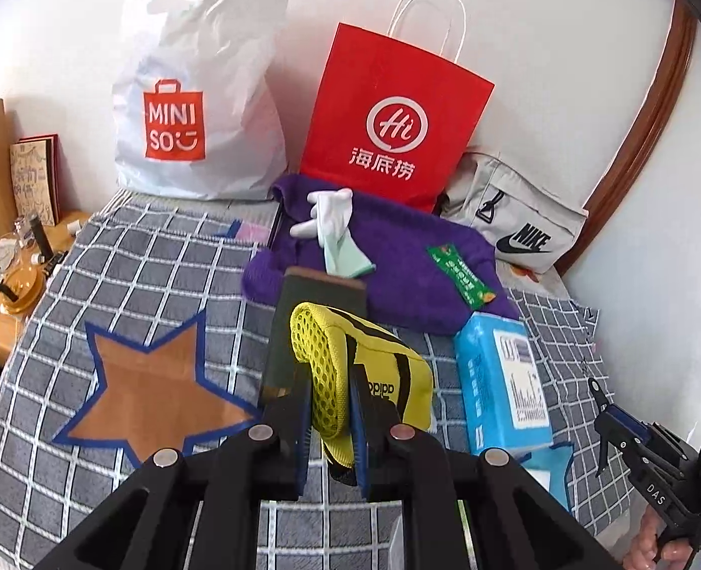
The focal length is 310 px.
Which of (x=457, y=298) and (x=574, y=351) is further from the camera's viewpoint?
(x=574, y=351)

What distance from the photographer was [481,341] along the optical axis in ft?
1.003

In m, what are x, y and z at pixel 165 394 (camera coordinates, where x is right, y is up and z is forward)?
(-0.155, -0.092, 0.214)

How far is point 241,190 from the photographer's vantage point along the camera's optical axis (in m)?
0.379

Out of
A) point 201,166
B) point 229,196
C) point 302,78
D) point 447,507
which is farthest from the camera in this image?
point 302,78

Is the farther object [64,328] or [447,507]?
[64,328]

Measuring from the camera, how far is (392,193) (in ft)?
1.515

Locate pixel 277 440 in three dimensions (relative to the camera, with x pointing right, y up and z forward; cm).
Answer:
(-1.8, -4.0, 7.1)

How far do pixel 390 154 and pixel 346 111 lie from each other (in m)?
0.090

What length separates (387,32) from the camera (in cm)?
36.3

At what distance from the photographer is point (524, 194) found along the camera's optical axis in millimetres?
464

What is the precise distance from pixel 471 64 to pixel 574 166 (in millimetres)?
369

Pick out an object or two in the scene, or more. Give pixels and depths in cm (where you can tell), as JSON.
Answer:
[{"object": "cluttered bedside table", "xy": [18, 277]}, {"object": "purple towel", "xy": [409, 267], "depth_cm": 42.4}, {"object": "orange star", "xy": [153, 393], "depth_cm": 21.0}, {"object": "green snack packet", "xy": [459, 272], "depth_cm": 45.0}, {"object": "red paper bag", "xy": [394, 117], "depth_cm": 37.1}, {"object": "white Miniso bag", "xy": [198, 92], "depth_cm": 24.5}]

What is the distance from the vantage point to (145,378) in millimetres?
214

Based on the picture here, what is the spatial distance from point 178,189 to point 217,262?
134 millimetres

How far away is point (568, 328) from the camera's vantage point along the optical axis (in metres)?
0.489

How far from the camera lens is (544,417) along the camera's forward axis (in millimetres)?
260

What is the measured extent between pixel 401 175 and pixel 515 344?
28.6 centimetres
